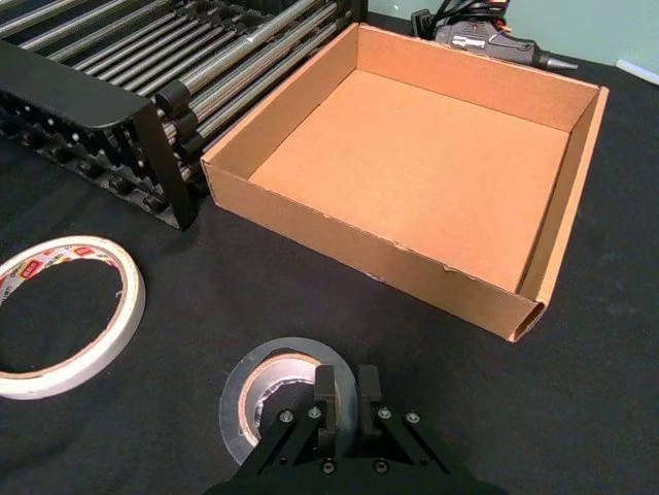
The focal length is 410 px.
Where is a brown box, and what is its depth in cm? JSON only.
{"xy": [422, 162], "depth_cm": 29.2}
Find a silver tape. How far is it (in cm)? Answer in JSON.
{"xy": [262, 371], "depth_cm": 18.6}
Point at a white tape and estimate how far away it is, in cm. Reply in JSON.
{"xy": [58, 378], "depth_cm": 19.1}
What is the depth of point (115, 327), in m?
0.20
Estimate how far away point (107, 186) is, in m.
0.27
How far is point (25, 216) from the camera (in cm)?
26.7
